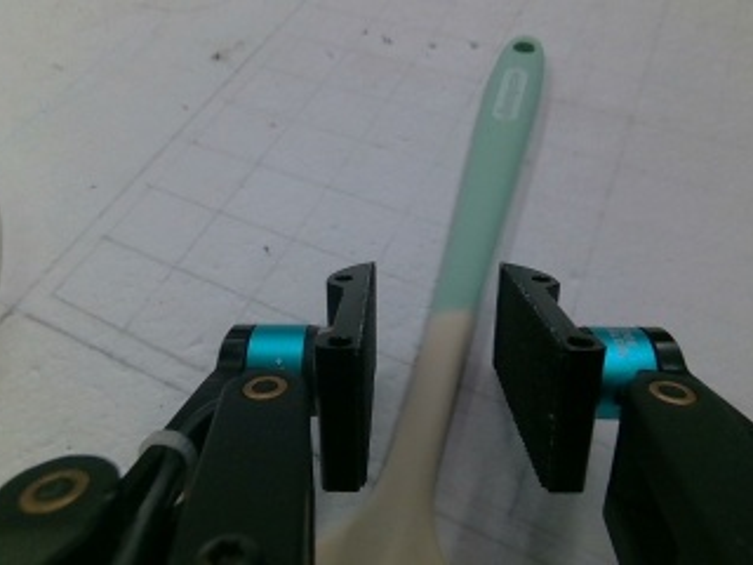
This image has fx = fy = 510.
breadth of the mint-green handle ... 1.5 cm
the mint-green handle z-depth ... 14.8 cm
